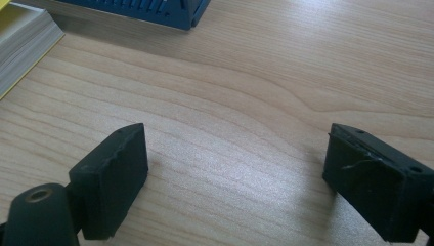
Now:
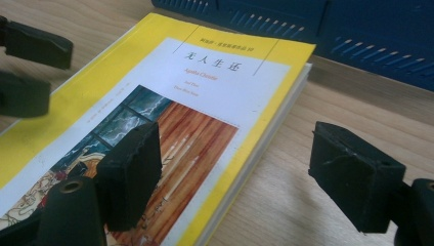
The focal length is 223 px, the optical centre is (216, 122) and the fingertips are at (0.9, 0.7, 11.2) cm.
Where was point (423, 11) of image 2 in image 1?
out of view
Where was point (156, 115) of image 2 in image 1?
out of view
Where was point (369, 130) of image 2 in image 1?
[110, 70]
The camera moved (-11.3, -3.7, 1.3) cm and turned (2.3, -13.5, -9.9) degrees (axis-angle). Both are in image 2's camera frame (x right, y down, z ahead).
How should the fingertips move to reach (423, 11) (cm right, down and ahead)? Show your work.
Same point in image 1: out of view, so can't triangulate
Estimated depth ~ 10.9 cm
Right of the camera = (x - centre x) * depth / focal length = (423 - 216) * 10.9 / 223 = 10.1 cm
Down from the camera = (y - centre y) * depth / focal length = (11 - 122) * 10.9 / 223 = -5.4 cm
Offset = (right, down, depth) - fingertips = (10.1, -5.4, 10.9) - (0.9, 0.7, 11.2) = (9.2, -6.1, -0.3) cm
If I closed now, would that point be between the fingertips? no
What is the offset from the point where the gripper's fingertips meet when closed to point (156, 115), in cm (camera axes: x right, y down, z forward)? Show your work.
Same point in image 1: out of view, so can't triangulate
Estimated depth ~ 12.9 cm
Right of the camera = (x - centre x) * depth / focal length = (156 - 216) * 12.9 / 223 = -3.5 cm
Down from the camera = (y - centre y) * depth / focal length = (115 - 122) * 12.9 / 223 = -0.4 cm
Offset = (right, down, depth) - fingertips = (-3.5, -0.4, 12.9) - (0.9, 0.7, 11.2) = (-4.4, -1.1, 1.7) cm
If I closed now, would that point be between the fingertips? no
